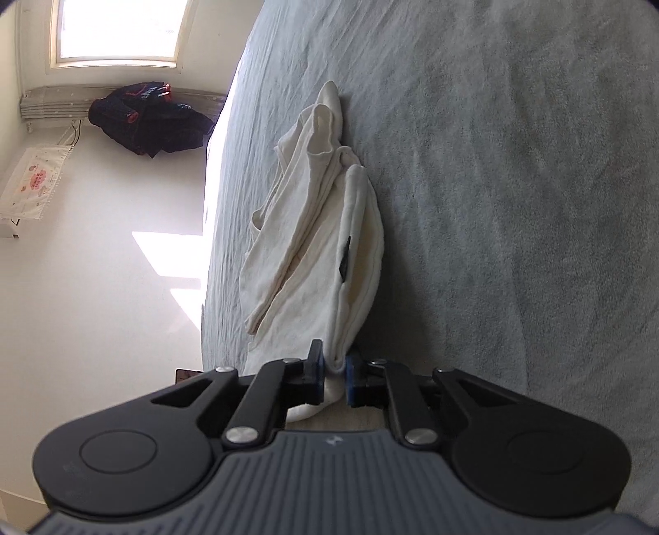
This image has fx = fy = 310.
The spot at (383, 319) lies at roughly 0.18 metres from the camera.
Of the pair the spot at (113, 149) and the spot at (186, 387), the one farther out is the spot at (113, 149).
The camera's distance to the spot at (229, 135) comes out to 1.01 metres.
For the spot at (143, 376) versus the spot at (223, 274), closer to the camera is the spot at (223, 274).
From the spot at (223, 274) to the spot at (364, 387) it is 0.77 metres.
